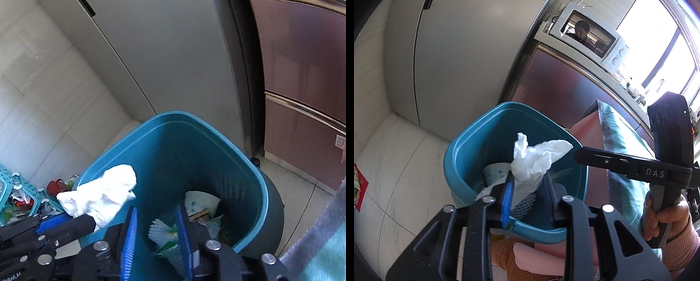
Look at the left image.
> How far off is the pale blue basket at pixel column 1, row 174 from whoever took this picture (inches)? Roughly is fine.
27 in
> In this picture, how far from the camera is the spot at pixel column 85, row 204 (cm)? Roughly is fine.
15 cm
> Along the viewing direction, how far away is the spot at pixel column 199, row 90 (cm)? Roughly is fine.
60 cm
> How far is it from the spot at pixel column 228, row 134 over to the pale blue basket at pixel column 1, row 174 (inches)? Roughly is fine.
46 in
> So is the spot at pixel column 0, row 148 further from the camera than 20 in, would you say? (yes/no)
yes
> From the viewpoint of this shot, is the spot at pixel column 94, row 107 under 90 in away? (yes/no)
yes
